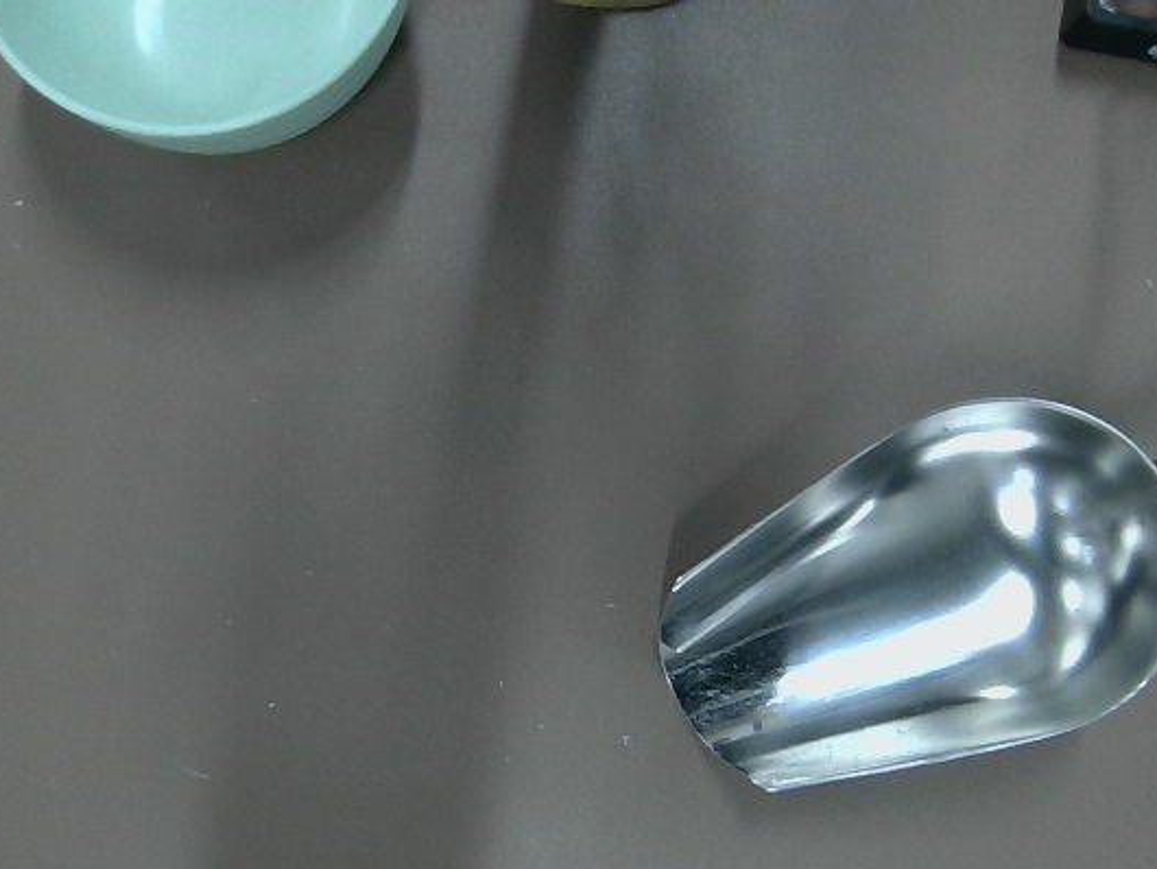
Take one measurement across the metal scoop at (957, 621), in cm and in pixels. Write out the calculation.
Physical size ≈ 9.9 cm
Edge pixels: (915, 422), (985, 751)
Size in the image = √((985 - 915)² + (751 - 422)²) = 336 px
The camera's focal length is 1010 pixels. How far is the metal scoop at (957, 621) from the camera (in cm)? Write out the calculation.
Depth = focal length · physical size / size in the image = 1010 · 9.9 / 336 = 29.8 cm
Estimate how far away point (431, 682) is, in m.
0.325
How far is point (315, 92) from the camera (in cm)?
28.5
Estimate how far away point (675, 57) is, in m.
0.334
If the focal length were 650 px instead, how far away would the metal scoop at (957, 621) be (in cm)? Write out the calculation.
Depth = focal length · physical size / size in the image = 650 · 9.9 / 336 = 19.2 cm
